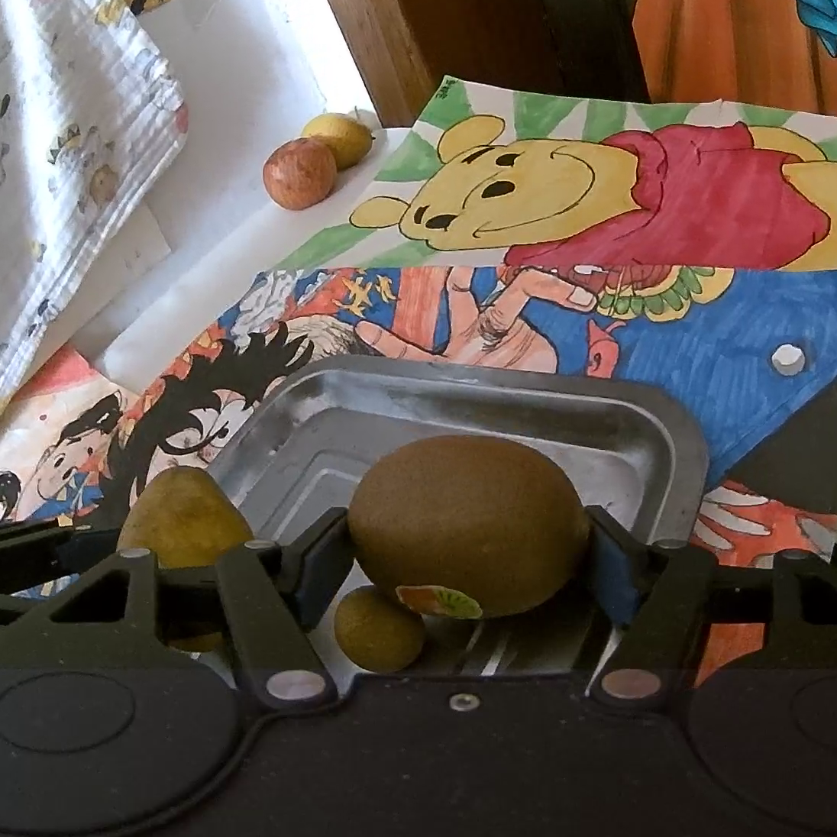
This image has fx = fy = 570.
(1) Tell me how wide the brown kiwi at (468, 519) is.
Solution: ~0.052 m
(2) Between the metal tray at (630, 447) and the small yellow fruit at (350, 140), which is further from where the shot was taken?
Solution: the small yellow fruit
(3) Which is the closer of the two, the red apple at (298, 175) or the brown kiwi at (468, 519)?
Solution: the brown kiwi
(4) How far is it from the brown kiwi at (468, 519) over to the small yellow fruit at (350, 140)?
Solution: ~0.463 m
